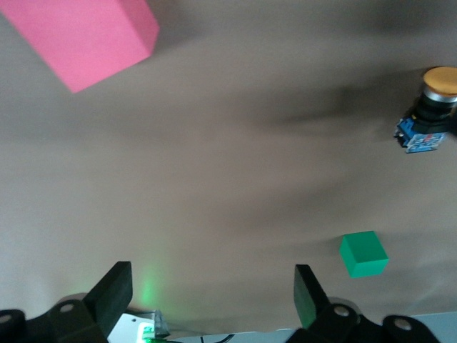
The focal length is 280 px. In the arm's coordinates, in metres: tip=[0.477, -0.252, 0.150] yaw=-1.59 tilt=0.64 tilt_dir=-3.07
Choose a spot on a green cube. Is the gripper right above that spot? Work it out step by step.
Green cube: at (365, 259)
Where the gripper would land: (208, 133)
Gap right in the picture ≈ 0.217 m
Gap up in the picture ≈ -0.211 m
Picture right, in the arm's axes = (cos(yaw), sin(yaw)) = (cos(-1.59), sin(-1.59)) = (-0.019, -1.000)
Picture up, in the arm's axes = (-sin(yaw), cos(yaw)) = (1.000, -0.019)
Move = gap right × picture right + gap up × picture up = 0.217 × (-0.019, -1.000) + (-0.211) × (1.000, -0.019) = (-0.215, -0.213) m
Target = tip + move = (0.477, -0.252) + (-0.215, -0.213) = (0.262, -0.465) m
Length of the move = √((-0.215)² + (-0.213)²) = 0.303 m
Lined up (within 0.02 m)? 0.303 ≥ 0.02, so no
